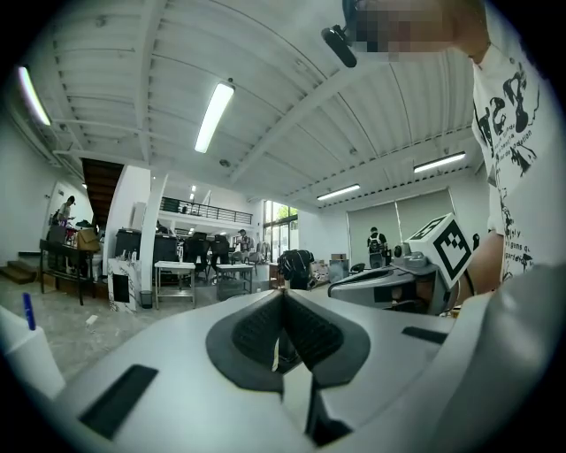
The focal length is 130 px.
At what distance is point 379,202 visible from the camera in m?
4.455

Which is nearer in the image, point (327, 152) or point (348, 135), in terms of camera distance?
point (348, 135)

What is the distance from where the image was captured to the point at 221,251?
10.410 ft

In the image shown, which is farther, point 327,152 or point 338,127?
point 327,152

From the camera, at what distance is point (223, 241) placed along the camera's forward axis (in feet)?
10.510

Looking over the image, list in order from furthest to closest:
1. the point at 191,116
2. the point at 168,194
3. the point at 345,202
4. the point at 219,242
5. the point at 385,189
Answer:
the point at 168,194 > the point at 345,202 > the point at 385,189 > the point at 219,242 > the point at 191,116

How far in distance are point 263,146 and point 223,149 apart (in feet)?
3.028

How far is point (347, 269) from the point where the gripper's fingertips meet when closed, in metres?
5.665

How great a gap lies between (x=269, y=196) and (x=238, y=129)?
2585 mm

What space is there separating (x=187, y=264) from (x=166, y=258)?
0.583m

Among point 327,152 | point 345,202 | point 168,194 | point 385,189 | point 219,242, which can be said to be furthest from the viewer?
point 168,194

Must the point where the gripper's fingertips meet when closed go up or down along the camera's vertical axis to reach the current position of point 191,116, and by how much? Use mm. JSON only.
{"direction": "up", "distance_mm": 1779}

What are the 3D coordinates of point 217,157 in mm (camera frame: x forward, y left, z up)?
(2632, 1454, 1509)

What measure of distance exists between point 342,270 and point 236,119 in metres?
5.455

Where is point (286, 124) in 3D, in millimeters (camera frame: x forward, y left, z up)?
(1704, -57, 1498)

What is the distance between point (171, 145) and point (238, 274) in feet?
12.676

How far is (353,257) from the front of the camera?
5.199m

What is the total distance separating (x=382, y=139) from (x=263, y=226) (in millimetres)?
6966

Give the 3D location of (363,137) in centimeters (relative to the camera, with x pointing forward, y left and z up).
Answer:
(201.8, -151.3, 164.8)

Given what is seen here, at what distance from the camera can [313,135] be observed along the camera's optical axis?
2121 mm

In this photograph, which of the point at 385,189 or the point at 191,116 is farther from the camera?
the point at 385,189

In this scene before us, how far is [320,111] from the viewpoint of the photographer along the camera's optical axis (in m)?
1.624

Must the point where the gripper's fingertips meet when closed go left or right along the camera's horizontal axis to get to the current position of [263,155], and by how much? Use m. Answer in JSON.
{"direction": "left", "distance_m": 0.414}

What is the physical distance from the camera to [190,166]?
273.1cm

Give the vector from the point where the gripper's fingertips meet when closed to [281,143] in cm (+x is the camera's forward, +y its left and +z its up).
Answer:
(223.8, 3.6, 163.1)

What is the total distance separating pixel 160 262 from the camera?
209.4 centimetres

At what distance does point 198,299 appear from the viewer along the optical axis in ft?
8.430
